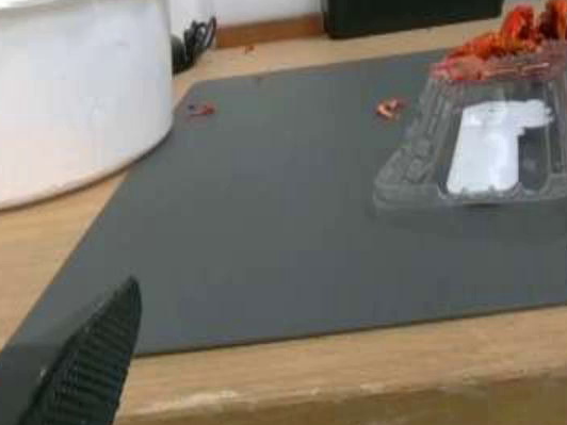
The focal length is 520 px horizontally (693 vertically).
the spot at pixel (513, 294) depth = 18 centimetres.
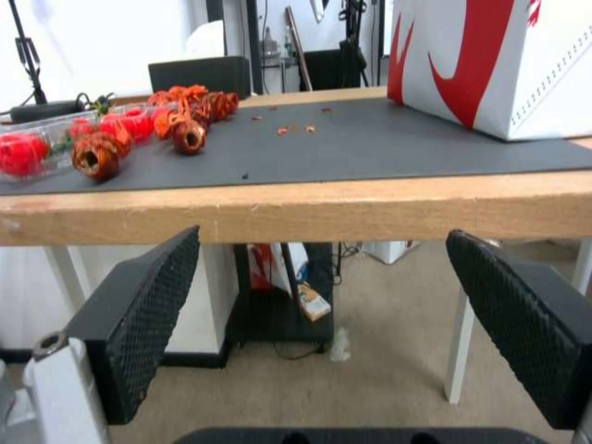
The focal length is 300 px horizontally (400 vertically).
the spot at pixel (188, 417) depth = 99 centimetres.
